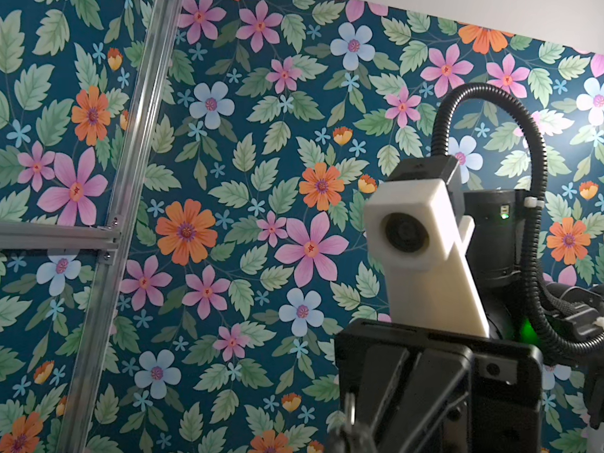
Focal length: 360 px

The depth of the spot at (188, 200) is 75.5 cm.
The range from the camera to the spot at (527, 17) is 70.9 cm.
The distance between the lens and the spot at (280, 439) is 71.2 cm.
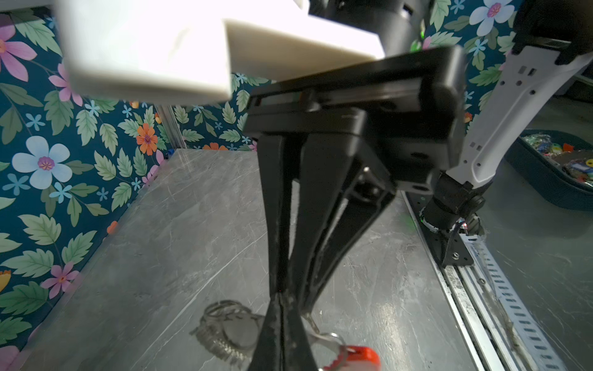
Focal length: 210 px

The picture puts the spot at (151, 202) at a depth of 55.1 cm.
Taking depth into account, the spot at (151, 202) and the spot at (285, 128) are 57.2 cm apart.
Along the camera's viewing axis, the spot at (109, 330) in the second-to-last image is 75.5 cm out.
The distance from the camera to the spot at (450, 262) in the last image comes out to 42.3 cm.
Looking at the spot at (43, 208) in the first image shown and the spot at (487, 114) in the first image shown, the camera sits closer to the spot at (43, 208) in the first image shown.
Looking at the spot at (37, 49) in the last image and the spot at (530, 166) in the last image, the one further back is the spot at (530, 166) in the last image.
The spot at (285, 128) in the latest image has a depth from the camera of 10.4 cm.
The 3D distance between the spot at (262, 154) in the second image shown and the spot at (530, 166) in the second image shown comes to 83.6 cm.
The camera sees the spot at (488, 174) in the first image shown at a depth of 68.3 cm.
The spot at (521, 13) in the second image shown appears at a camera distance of 27.3 cm.
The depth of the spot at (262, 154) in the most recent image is 11.7 cm.
